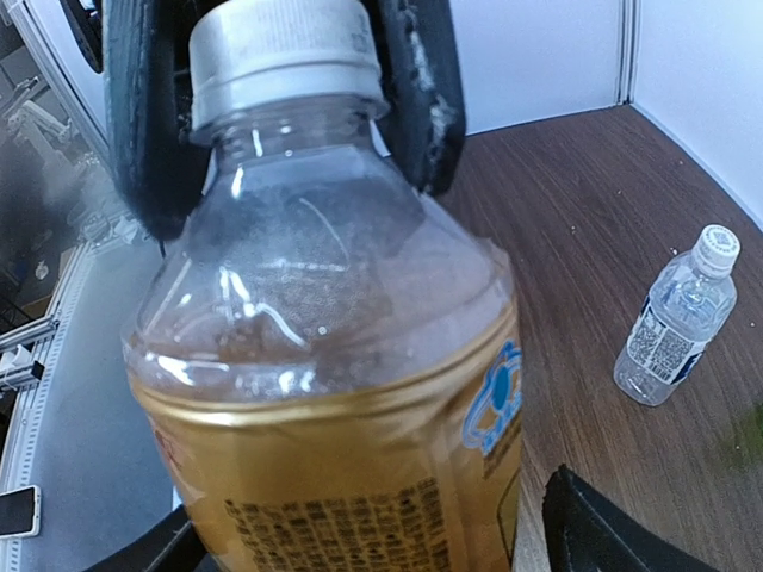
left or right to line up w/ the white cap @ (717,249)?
From what I can see, right.
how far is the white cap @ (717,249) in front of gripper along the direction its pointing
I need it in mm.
125 mm from the fingertips.
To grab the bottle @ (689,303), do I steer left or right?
I'm going with right.
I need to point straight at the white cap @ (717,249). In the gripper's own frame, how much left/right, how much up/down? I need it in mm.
You'd move 205 mm to the right and 28 mm up.
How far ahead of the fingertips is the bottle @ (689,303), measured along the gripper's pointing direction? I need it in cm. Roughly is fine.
I'd say 14 cm.
